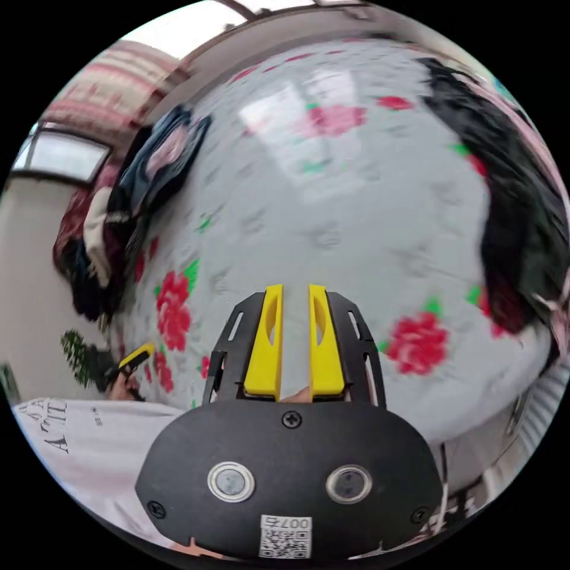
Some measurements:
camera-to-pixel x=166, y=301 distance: 35.4 centimeters
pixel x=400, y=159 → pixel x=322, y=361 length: 27.6 centimeters
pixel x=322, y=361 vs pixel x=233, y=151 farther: pixel x=233, y=151
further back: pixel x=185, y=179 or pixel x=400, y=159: pixel x=185, y=179
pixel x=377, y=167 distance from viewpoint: 17.1 centimeters
